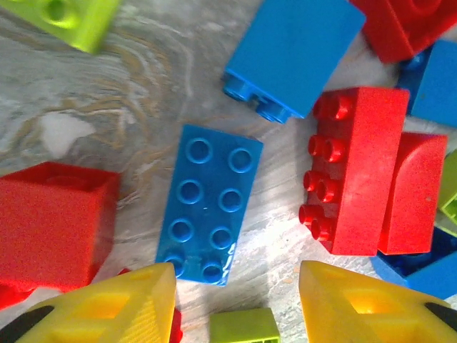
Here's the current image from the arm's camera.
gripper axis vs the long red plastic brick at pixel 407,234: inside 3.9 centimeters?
no

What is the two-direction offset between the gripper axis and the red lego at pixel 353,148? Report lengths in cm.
right: 4.2 and up: 3.6

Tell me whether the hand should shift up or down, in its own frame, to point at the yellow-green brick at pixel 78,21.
up

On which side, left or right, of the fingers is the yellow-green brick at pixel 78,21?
left

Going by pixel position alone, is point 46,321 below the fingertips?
yes

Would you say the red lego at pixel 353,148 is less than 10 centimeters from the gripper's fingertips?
yes

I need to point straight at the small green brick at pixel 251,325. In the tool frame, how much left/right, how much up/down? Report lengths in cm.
right: 0.8 and down: 5.0

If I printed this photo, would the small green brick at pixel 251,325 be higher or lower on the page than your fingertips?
lower

